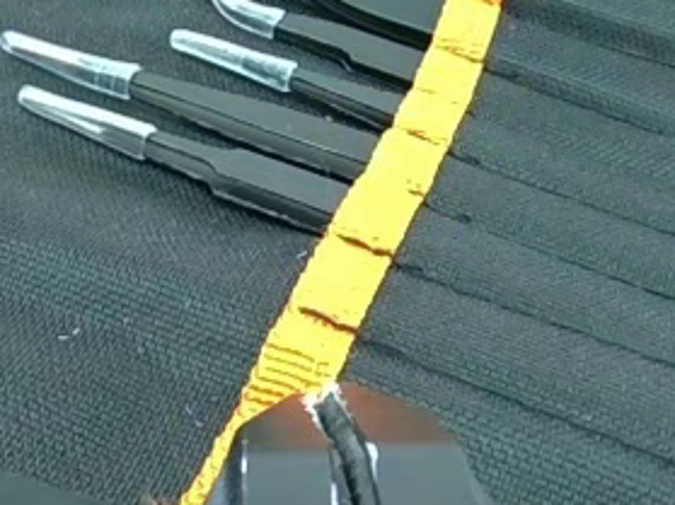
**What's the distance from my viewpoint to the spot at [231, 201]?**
148 millimeters

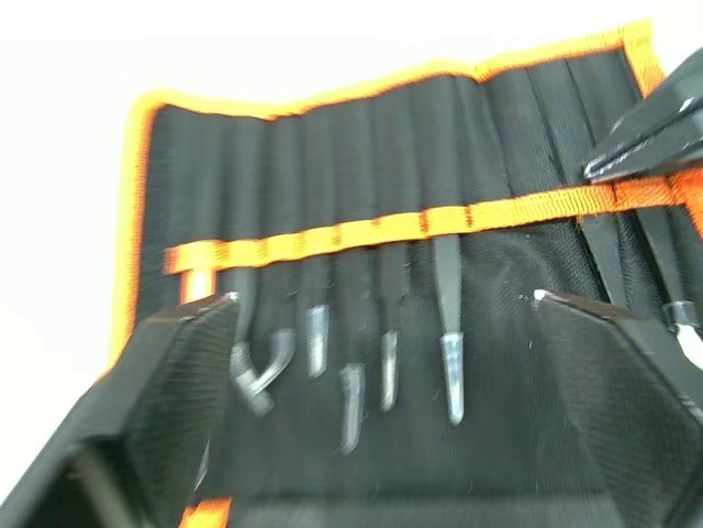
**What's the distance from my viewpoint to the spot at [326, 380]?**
151 millimeters

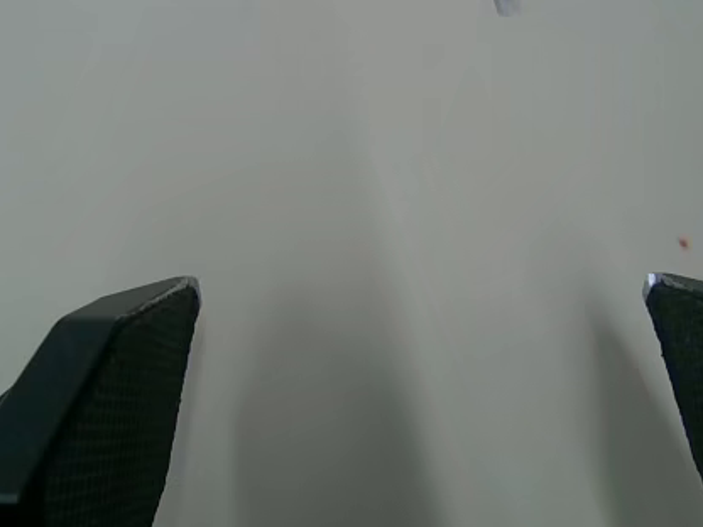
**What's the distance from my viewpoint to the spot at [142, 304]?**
81 millimeters

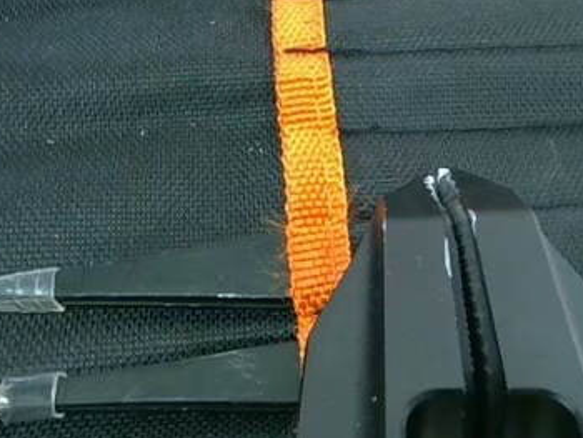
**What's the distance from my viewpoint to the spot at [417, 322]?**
63 millimeters

